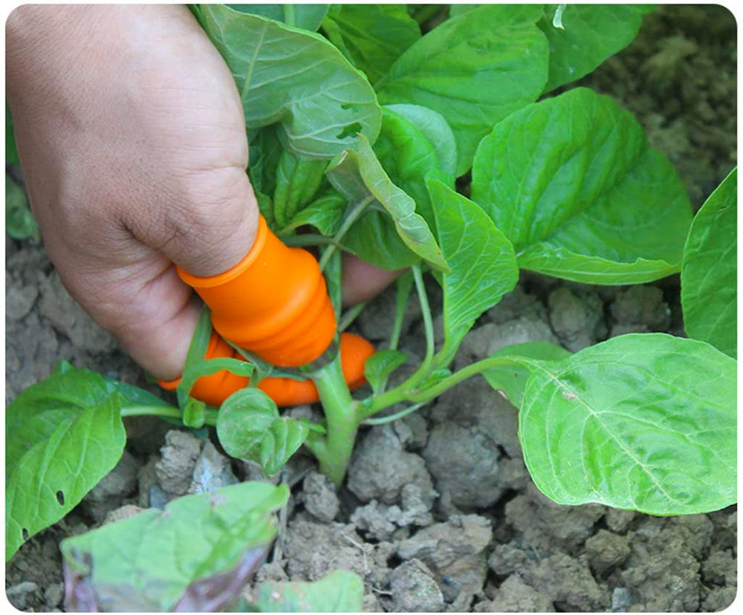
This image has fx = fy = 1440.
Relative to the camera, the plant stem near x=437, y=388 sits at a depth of 355 mm.
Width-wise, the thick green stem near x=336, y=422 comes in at 8 mm.
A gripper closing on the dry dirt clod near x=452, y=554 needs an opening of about 19 mm.
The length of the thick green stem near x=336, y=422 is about 32 mm.
